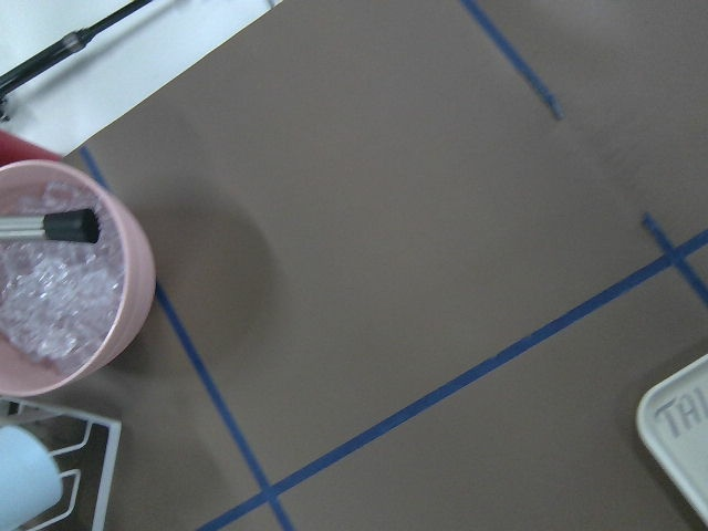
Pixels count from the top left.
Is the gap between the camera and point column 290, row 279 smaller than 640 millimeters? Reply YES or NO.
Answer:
YES
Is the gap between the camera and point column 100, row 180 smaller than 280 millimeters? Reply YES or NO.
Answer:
NO
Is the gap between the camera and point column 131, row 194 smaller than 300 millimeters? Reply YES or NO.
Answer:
NO
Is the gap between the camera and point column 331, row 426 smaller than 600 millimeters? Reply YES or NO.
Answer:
YES
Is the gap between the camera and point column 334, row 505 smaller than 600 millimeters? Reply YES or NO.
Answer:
YES
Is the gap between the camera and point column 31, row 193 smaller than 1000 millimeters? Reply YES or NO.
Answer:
YES
